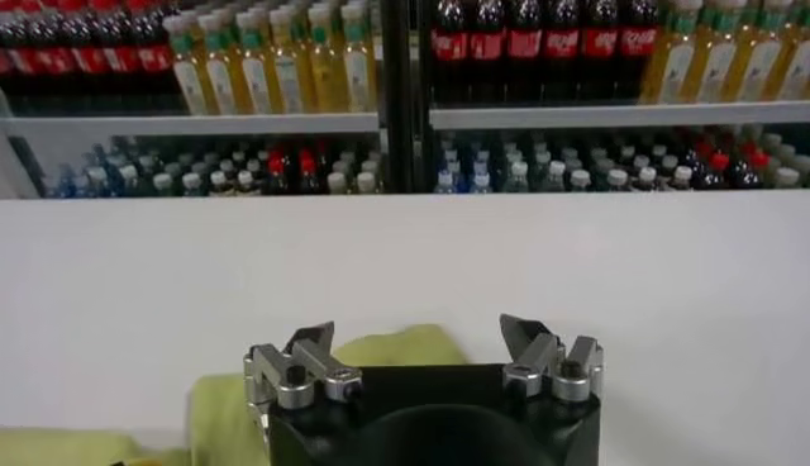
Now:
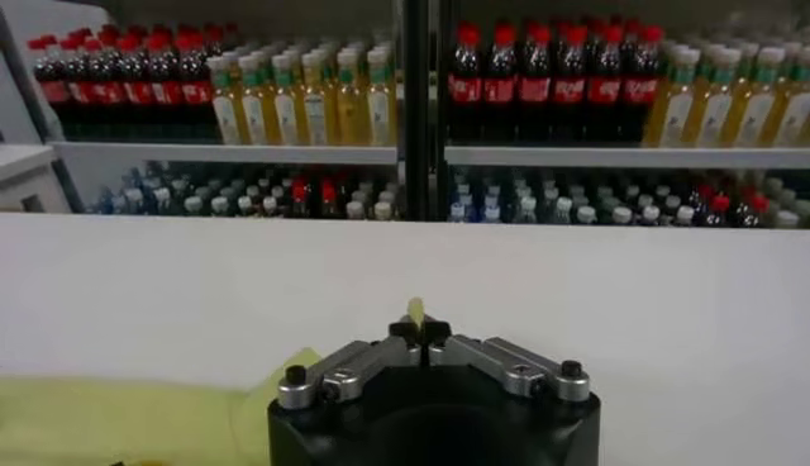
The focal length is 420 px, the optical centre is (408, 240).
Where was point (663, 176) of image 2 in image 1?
[660, 135]
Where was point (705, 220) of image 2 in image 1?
[703, 180]
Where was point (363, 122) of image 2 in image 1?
[341, 86]
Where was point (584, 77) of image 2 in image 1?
[577, 29]
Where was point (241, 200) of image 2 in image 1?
[214, 176]
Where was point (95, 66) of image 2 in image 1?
[36, 30]
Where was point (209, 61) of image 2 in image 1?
[166, 22]
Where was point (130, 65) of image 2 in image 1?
[77, 28]
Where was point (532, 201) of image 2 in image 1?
[523, 166]
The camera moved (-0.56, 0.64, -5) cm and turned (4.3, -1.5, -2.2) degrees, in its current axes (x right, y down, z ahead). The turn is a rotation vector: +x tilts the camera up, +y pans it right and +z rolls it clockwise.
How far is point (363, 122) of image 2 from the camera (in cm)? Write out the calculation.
Match in image 1: (341, 86)
Lens distortion: small
Corrected for the turn = (341, 86) rotated by (-4.3, 1.5, 2.2) degrees = (359, 119)
Disparity in x = 359 - 363 = -4 px, too small to triangulate
Depth ≈ 95.4 cm
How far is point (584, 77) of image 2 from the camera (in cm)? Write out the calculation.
Match in image 1: (577, 29)
Lens distortion: small
Corrected for the turn = (577, 29) rotated by (-4.3, 1.5, 2.2) degrees = (591, 72)
Disparity in x = 591 - 584 = 7 px, too small to triangulate
Depth ≈ 86.3 cm
